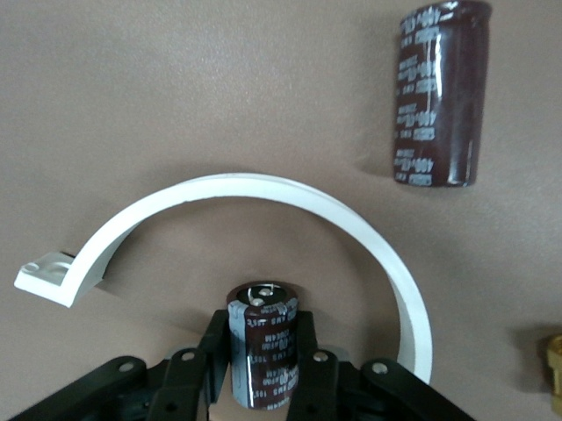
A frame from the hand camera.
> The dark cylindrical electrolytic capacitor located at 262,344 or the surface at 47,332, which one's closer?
the dark cylindrical electrolytic capacitor located at 262,344
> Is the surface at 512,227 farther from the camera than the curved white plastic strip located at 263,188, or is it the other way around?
the surface at 512,227
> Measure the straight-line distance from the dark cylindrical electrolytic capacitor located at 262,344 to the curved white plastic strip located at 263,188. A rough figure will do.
about 63 millimetres
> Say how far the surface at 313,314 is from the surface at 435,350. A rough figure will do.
about 62 millimetres
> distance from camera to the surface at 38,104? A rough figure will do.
about 148 millimetres
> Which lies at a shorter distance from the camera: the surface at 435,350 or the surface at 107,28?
the surface at 107,28
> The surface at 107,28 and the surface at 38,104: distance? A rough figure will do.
about 46 millimetres
